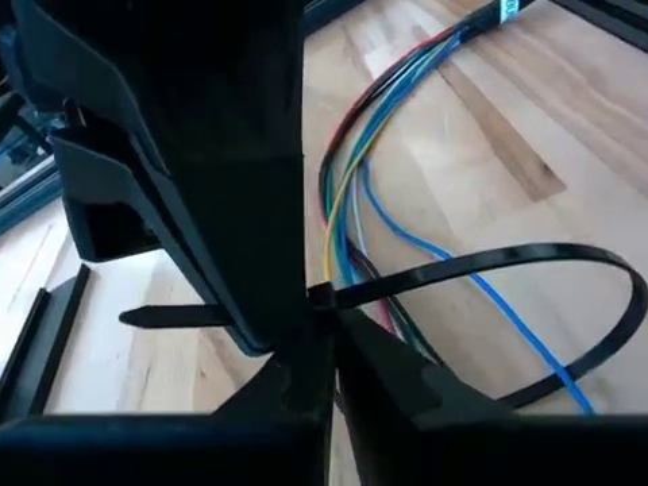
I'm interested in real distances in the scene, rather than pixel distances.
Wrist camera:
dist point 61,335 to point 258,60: 0.286 m.
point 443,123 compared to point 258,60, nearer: Point 258,60.
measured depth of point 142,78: 0.081 m.
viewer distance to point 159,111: 0.082 m.
